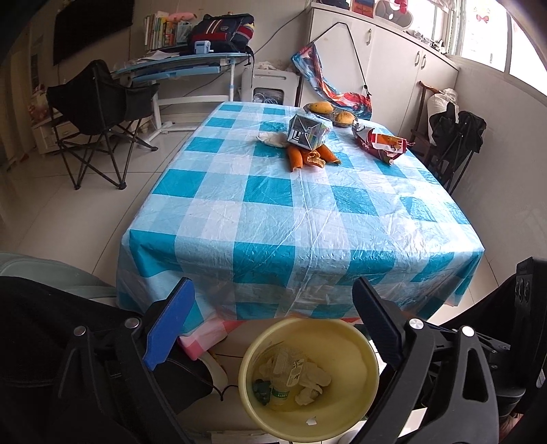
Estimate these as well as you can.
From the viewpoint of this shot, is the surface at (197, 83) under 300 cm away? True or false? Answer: True
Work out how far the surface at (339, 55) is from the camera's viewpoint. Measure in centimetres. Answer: 94.7 cm
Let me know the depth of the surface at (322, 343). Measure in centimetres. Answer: 36.7 cm
